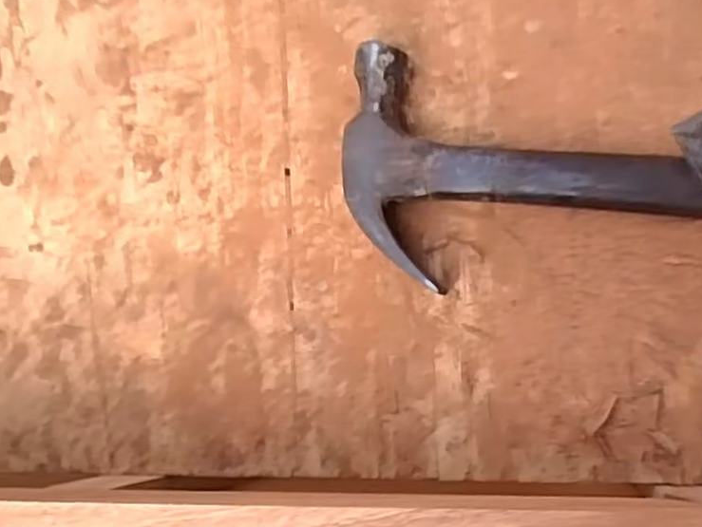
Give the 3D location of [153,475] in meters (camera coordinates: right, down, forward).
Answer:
(-0.118, 0.137, 0.471)

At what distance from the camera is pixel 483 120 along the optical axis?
415mm

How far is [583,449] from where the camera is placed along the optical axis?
38.4 centimetres

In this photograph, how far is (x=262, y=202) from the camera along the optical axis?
45.3cm

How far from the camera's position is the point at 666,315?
36.8 centimetres

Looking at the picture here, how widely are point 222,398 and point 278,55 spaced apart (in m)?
0.208

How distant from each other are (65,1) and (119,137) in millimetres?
86

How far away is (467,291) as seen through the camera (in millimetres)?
412

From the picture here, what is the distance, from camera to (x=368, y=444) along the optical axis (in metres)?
0.427

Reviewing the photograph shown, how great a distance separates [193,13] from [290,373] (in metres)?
0.220

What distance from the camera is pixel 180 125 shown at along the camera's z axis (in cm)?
47.2

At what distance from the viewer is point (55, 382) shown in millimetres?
488

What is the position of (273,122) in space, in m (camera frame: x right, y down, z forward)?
(-0.039, -0.080, 0.455)

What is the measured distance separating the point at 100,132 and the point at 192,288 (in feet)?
0.357

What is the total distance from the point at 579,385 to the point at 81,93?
34.8 centimetres

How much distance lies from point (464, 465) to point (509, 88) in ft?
0.729

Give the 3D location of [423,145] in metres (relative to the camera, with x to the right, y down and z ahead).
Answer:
(0.044, -0.062, 0.401)

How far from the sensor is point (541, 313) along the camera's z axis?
1.303 feet
